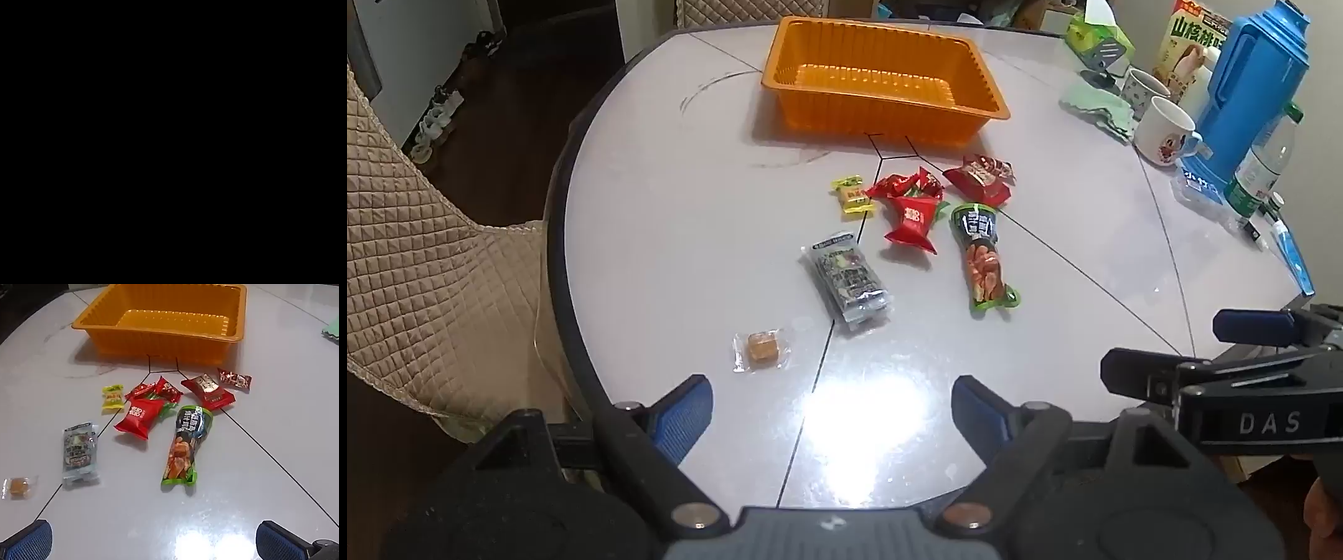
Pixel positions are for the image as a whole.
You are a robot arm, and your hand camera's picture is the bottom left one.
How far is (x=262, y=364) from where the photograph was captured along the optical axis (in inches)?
19.83

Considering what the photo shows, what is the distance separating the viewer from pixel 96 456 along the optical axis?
1.204ft

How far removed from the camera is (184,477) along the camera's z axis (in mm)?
351

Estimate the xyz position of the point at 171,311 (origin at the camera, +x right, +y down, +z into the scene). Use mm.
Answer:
(5, -232, 627)

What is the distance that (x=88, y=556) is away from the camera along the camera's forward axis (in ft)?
0.989

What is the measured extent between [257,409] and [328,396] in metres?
0.128

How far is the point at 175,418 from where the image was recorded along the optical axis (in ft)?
1.400

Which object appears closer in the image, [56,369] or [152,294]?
[56,369]

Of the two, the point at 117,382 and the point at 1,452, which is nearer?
the point at 1,452

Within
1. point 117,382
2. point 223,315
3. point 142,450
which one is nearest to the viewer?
point 142,450

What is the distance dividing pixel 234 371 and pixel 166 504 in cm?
25.2

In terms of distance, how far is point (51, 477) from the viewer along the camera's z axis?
1.217 feet

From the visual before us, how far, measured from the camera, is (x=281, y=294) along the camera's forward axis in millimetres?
690

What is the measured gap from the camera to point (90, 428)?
391 millimetres

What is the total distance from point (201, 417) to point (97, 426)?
139mm

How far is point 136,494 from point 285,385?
11.24 inches

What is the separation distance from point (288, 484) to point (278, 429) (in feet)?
0.283

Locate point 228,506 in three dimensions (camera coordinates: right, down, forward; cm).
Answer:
(6.6, 9.3, 33.6)

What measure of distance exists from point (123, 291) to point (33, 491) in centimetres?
45.5

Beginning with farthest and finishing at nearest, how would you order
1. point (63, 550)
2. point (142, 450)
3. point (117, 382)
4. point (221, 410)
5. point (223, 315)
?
1. point (223, 315)
2. point (117, 382)
3. point (221, 410)
4. point (142, 450)
5. point (63, 550)

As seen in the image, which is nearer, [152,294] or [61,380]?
[61,380]

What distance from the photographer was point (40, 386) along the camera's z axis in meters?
0.493

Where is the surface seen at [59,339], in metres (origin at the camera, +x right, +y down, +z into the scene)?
(-0.222, -0.172, 0.593)
